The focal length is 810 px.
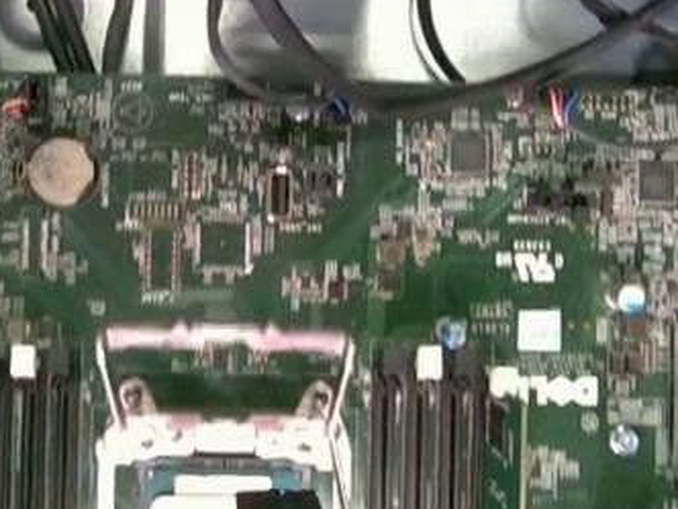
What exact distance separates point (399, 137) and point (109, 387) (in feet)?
0.378

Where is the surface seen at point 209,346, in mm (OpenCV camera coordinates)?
(-39, 27, 244)

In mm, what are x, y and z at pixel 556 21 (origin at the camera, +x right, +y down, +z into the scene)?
(70, -75, 267)

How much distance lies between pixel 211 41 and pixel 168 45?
2.7 centimetres

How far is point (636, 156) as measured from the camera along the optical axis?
0.848 ft

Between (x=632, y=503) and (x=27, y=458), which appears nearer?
(x=27, y=458)

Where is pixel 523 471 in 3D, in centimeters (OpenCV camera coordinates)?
(4.8, 5.6, 22.5)

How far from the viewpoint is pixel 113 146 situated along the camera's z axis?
0.237m

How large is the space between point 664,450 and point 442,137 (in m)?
0.116

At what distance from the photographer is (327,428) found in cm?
24.6

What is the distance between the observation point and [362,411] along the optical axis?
0.251 meters

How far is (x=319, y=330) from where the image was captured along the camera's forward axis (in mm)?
248

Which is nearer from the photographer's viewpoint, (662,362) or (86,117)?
(86,117)

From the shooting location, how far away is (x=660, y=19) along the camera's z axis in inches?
10.19

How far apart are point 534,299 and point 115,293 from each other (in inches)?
4.98

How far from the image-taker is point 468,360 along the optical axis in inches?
9.33

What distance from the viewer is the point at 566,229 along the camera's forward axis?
25.7 cm

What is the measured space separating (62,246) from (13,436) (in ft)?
0.192

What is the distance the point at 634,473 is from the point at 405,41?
0.150m

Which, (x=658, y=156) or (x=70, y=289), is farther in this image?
(x=658, y=156)

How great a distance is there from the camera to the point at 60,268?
0.778 ft
